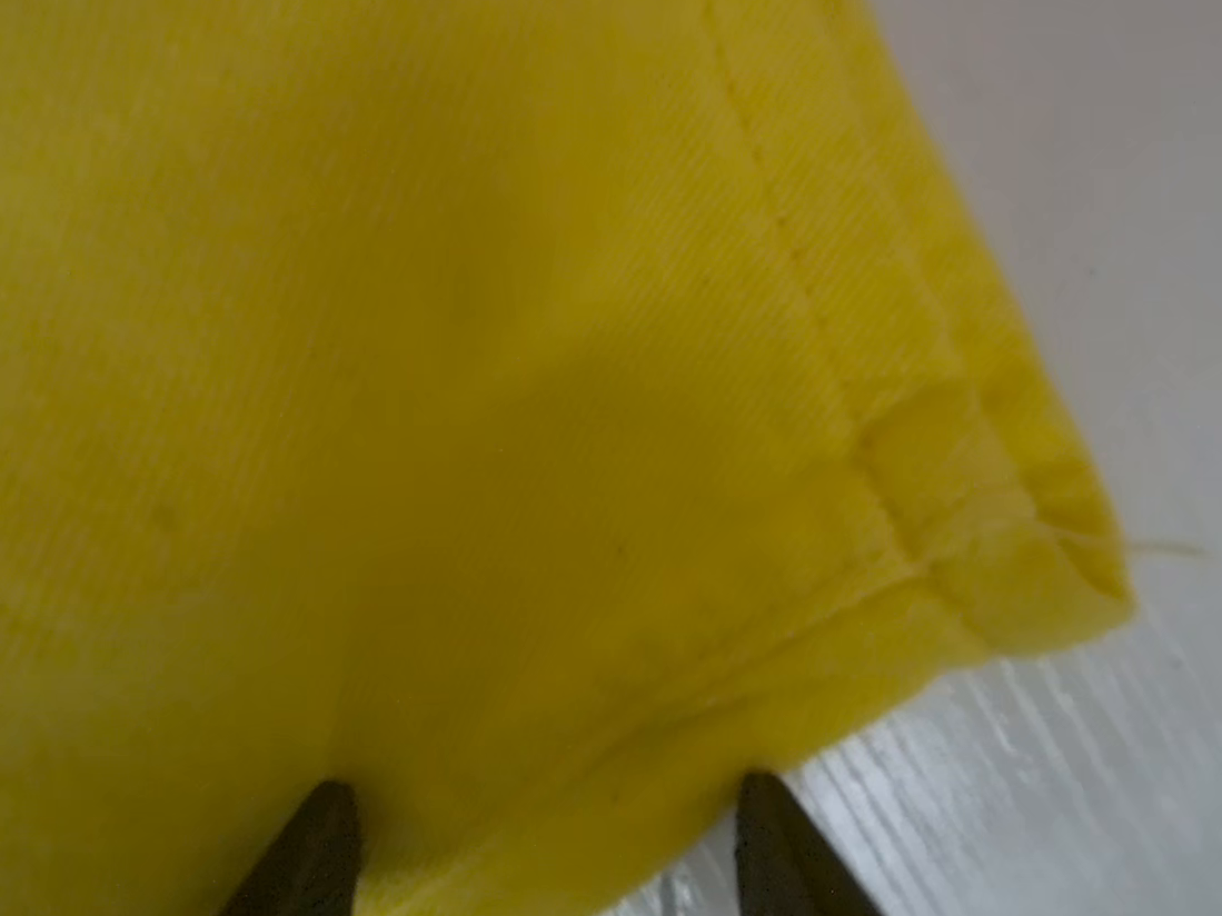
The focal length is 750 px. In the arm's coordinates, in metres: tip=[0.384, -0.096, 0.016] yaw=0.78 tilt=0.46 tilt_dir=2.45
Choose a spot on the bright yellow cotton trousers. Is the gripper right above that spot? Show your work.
Bright yellow cotton trousers: at (235, 312)
Where the gripper would land: (535, 832)
Error right in the image ≈ -0.036 m
Error up in the image ≈ 0.061 m
Image right, in the arm's axes = (cos(yaw), sin(yaw)) = (cos(0.78), sin(0.78)) = (0.711, 0.703)
Image up, in the arm's axes = (-sin(yaw), cos(yaw)) = (-0.703, 0.711)
Move = error right · image right + error up · image up = -0.036 · (0.711, 0.703) + 0.061 · (-0.703, 0.711) = (-0.068, 0.018) m
Goal = tip + move = (0.384, -0.096) + (-0.068, 0.018) = (0.316, -0.078) m
Length of the move = √((-0.068)² + 0.018²) = 0.070 m
Lined up (within 0.02 m)? 0.070 ≥ 0.02, so no
